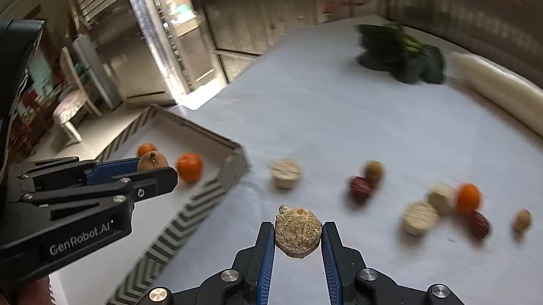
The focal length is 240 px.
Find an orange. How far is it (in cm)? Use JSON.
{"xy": [468, 199], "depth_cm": 17.8}
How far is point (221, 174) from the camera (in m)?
0.23
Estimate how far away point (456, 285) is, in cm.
15.4
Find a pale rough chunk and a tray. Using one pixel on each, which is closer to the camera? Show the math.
Pale rough chunk: at (298, 237), depth ≈ 11.4 cm
Tray: at (199, 208), depth ≈ 21.7 cm
Compare the depths: 11.4 < 21.7
Closer to the camera: pale rough chunk
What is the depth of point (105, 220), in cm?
8.0
